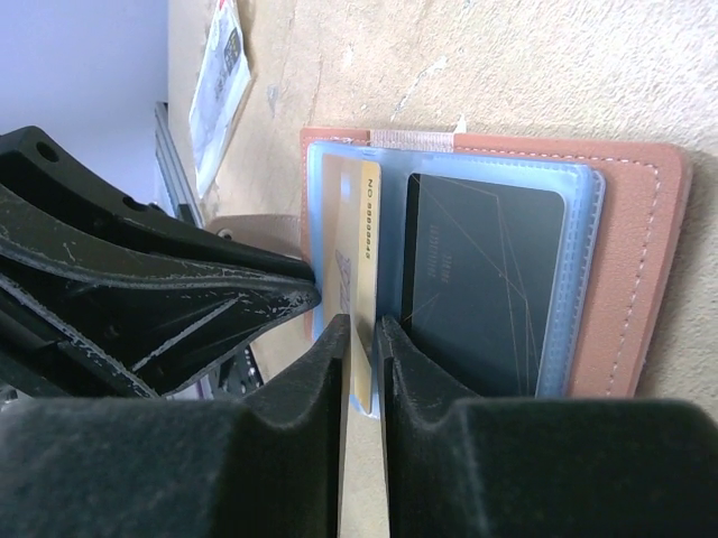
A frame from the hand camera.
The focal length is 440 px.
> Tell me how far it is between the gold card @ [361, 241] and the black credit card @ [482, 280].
It's about 4.8cm.
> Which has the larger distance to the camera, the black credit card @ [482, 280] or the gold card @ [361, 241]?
The gold card is deeper.
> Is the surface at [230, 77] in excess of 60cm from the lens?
no
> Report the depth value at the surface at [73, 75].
About 50.6cm.
